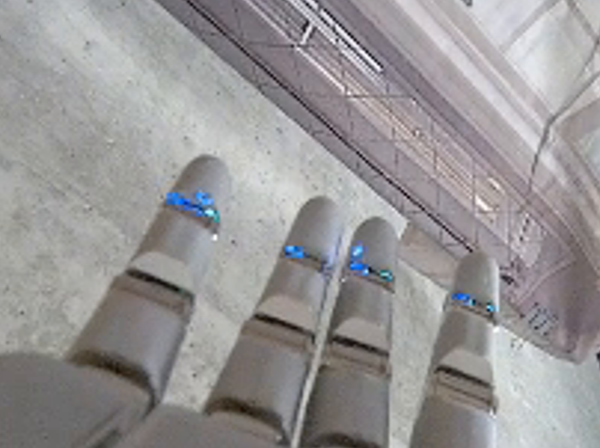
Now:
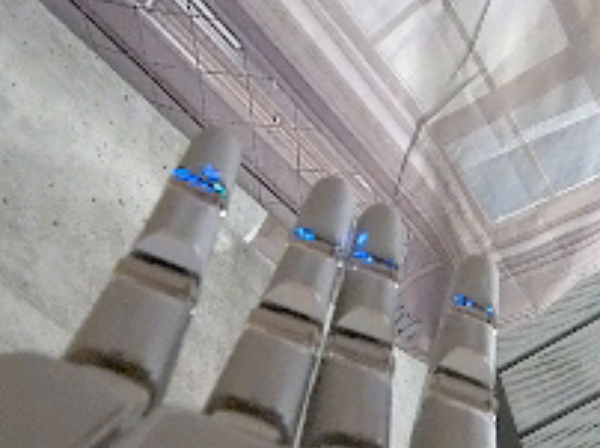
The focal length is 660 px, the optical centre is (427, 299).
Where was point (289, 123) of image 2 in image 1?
[427, 135]
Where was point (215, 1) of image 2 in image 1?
[359, 32]
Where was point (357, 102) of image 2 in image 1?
[489, 109]
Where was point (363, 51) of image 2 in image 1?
[493, 60]
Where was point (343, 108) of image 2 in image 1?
[475, 116]
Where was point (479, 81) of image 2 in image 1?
out of view
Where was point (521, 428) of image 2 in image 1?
out of view
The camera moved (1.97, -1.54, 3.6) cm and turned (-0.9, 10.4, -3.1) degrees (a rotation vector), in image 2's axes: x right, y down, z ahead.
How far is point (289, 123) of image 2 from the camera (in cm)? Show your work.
Same point in image 1: (427, 135)
Lens distortion: small, but non-square pixels can throw off triangulation
Estimated depth ≈ 69.5 cm
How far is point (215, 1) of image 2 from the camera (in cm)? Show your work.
Same point in image 1: (359, 32)
Lens distortion: small, but non-square pixels can throw off triangulation
Estimated depth ≈ 60.1 cm
